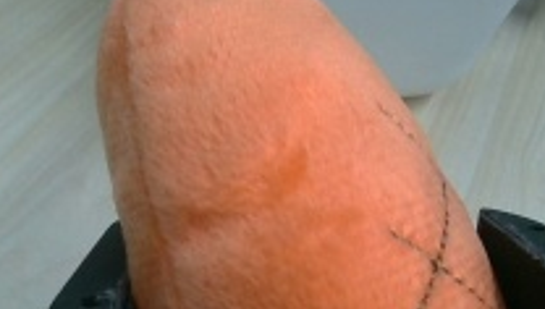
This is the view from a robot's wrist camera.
(1) Give the depth of point [74, 6] relative to the camera. Give it in centimetres. Roughly is fine. Number only.
Solution: 29
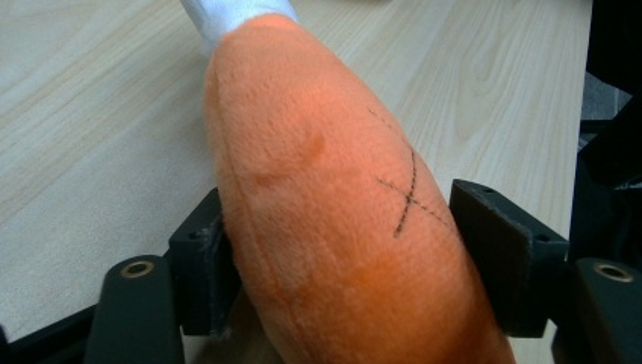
(2) Give the depth of point [209, 220] relative to the camera. Give it in centimetres. Roughly is fine. Number only.
Solution: 7
